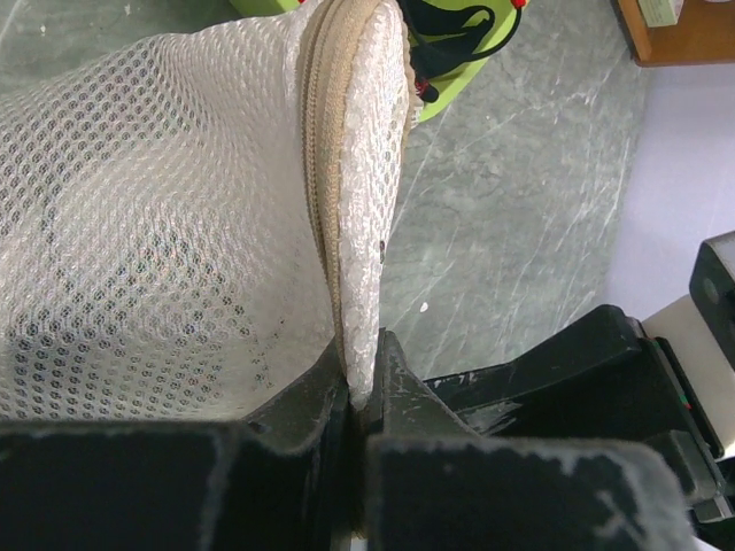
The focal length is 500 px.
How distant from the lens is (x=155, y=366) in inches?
6.04

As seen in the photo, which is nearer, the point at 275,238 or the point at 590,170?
the point at 275,238

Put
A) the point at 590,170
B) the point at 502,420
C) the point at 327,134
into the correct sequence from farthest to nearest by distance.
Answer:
the point at 590,170, the point at 502,420, the point at 327,134

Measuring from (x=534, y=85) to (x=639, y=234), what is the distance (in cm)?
39.7

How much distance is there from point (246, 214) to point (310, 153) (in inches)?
1.94

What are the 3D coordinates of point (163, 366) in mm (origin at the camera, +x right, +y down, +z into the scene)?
(-62, 28, 154)

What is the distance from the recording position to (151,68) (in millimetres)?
164

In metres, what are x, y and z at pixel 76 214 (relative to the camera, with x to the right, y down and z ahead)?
(-0.087, -0.018, 0.151)

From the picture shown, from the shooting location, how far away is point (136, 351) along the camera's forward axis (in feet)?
0.50

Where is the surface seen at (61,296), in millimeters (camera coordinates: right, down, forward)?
(-89, 6, 147)

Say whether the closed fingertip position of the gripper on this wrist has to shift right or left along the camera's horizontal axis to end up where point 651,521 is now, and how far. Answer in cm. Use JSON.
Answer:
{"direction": "right", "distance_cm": 1.6}

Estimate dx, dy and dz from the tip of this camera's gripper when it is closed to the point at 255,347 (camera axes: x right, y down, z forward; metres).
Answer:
(-0.036, 0.004, 0.007)

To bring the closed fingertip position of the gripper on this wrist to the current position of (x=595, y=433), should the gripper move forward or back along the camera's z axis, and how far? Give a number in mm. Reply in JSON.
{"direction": "forward", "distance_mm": 42}

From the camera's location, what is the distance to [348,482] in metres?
0.09

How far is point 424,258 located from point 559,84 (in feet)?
0.86

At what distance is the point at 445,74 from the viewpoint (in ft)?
0.95

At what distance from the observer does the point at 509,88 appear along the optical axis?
1.500ft

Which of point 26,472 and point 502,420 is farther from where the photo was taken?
point 502,420

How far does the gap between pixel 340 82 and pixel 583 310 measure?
683 mm

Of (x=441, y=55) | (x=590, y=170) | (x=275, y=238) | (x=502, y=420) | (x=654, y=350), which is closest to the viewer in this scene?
(x=275, y=238)

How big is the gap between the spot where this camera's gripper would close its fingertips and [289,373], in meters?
0.03

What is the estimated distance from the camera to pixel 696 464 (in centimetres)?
16.0

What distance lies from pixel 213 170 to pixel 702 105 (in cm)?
79.2

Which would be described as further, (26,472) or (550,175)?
(550,175)

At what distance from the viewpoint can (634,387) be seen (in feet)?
0.60

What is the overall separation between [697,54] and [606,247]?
0.27m

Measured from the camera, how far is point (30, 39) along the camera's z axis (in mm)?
215
